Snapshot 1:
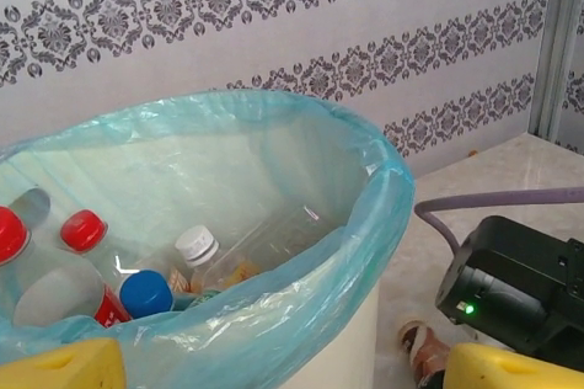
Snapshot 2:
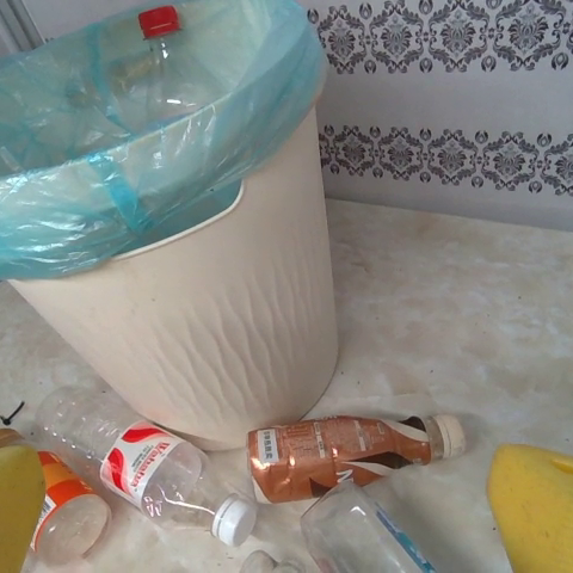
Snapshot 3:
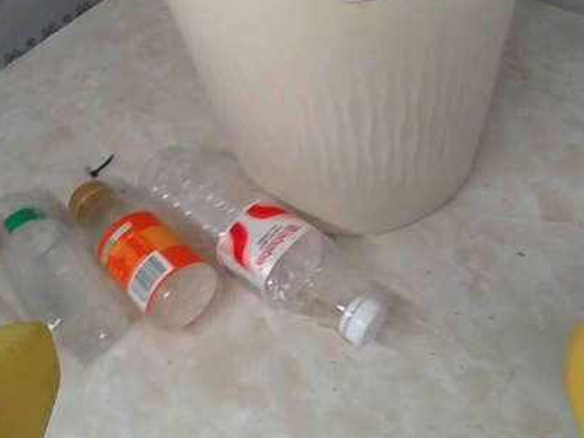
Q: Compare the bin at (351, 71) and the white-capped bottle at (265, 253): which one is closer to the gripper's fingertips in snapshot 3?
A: bin
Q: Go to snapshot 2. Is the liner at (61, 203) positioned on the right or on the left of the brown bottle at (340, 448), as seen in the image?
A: left
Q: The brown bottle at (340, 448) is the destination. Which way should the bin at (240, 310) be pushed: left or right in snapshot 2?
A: right
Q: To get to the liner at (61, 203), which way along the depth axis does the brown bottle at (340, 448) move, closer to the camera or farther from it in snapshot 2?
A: closer
